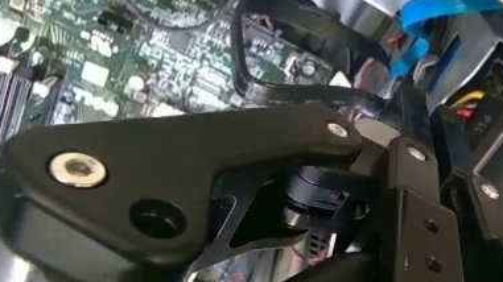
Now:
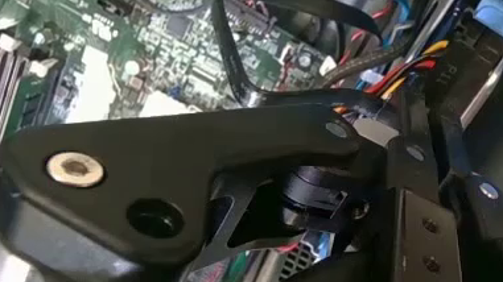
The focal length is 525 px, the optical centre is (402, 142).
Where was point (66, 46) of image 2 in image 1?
[64, 63]
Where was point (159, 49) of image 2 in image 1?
[161, 63]
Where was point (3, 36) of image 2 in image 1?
[1, 59]
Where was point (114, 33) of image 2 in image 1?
[114, 49]
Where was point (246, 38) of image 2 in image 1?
[250, 50]
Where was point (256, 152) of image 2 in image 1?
on the gripper
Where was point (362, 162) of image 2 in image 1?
on the gripper
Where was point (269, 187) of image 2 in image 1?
on the gripper
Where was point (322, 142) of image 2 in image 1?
on the gripper
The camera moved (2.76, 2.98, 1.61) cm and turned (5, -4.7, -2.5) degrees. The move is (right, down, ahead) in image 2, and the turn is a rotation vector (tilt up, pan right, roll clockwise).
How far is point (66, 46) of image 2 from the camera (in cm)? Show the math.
Same point in image 1: (64, 63)
Lens distortion: small
Without the rotation = (64, 63) rotated by (-5, 4.7, 2.5) degrees = (127, 99)
Disparity in x = 127 − 66 = 61 px
Pixels from centre = 127 − 402 = -275 px
Depth = (focal length × move right − pixels from centre × move ahead) ÷ disparity = (525 × 2.76 − (-275) × 1.61) ÷ 61 = (1449 − (-442.75)) ÷ 61 = 1891.75 ÷ 61 = 31.0 cm
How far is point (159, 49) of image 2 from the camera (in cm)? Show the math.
Same point in image 1: (161, 63)
Lens distortion: small
Without the rotation = (161, 63) rotated by (-5, 4.7, 2.5) degrees = (216, 102)
Disparity in x = 216 − 159 = 57 px
Pixels from centre = 216 − 402 = -186 px
Depth = (focal length × move right − pixels from centre × move ahead) ÷ disparity = (525 × 2.76 − (-186) × 1.61) ÷ 57 = (1449 − (-299.46)) ÷ 57 = 1748.46 ÷ 57 = 30.7 cm
